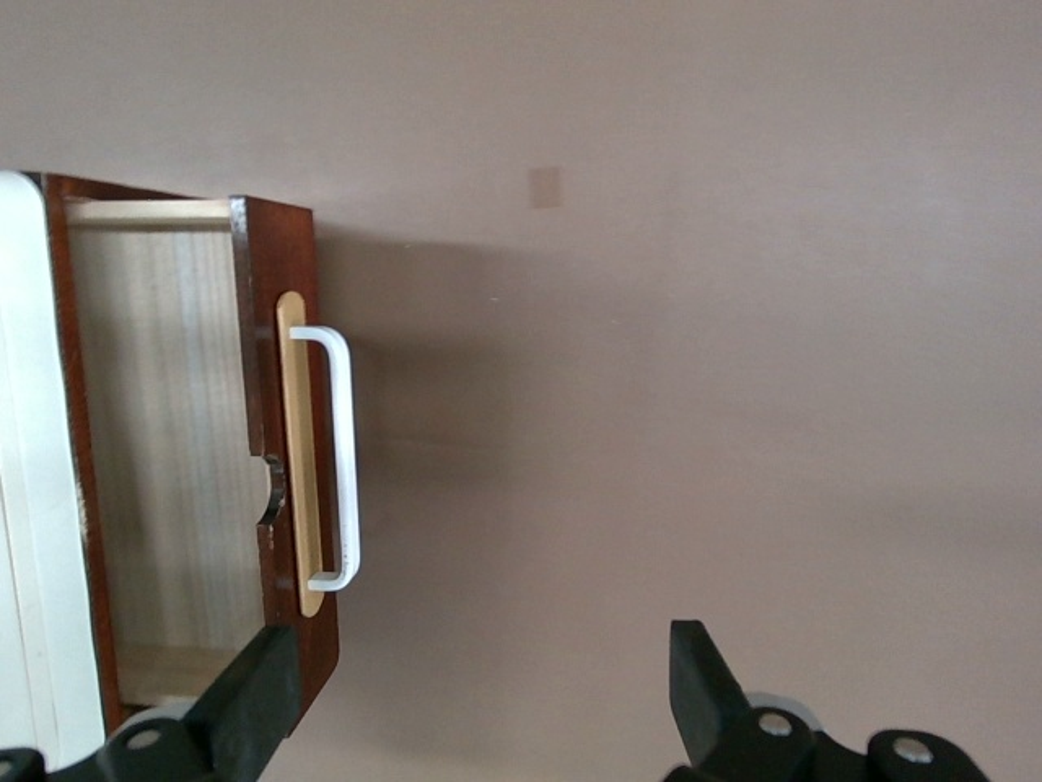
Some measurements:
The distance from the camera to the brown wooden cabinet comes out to 0.391 m.
